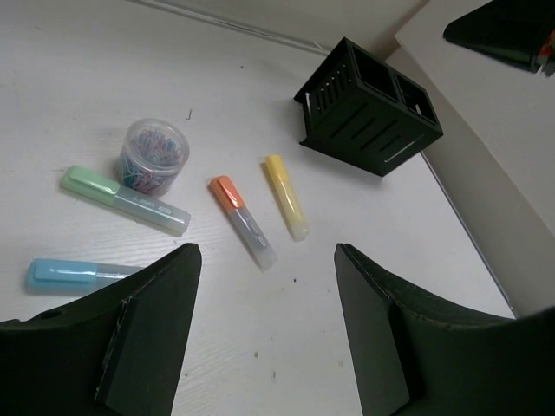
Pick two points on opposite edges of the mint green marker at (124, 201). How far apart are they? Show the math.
Real size ≈ 2.1 cm
Endpoints: (122, 209), (130, 189)
Apparent size = √((130 − 122)² + (209 − 189)²) = 22 px
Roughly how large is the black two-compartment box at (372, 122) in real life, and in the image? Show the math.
Real size ≈ 21.6 cm
Endpoints: (308, 80), (418, 152)
Apparent size = √((418 − 308)² + (152 − 80)²) = 131 px
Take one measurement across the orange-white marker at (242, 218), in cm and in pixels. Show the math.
Real size ≈ 11.8 cm
Endpoints: (217, 177), (271, 265)
Apparent size = √((271 − 217)² + (265 − 177)²) = 103 px
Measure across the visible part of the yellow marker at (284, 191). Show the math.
Real size ≈ 12.0 cm
Endpoints: (270, 155), (303, 239)
Apparent size = √((303 − 270)² + (239 − 155)²) = 90 px
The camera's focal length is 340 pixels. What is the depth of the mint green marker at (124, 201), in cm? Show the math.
Distance from the camera = focal length × real size ÷ apparent size = 340 × 2.1 ÷ 22 = 32.5 cm
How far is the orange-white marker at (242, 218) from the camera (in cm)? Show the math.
Distance from the camera = focal length × real size ÷ apparent size = 340 × 11.8 ÷ 103 = 39.0 cm
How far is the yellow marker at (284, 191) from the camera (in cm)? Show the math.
Distance from the camera = focal length × real size ÷ apparent size = 340 × 12.0 ÷ 90 = 45.3 cm
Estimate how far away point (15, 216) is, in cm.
27.2
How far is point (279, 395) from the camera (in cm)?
32.6
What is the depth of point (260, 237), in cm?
38.7
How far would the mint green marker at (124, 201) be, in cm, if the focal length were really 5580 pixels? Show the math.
Distance from the camera = focal length × real size ÷ apparent size = 5580 × 2.1 ÷ 22 = 532.6 cm
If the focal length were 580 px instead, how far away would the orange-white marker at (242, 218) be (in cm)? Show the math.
Distance from the camera = focal length × real size ÷ apparent size = 580 × 11.8 ÷ 103 = 66.4 cm
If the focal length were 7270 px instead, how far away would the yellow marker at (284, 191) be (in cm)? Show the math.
Distance from the camera = focal length × real size ÷ apparent size = 7270 × 12.0 ÷ 90 = 969.3 cm
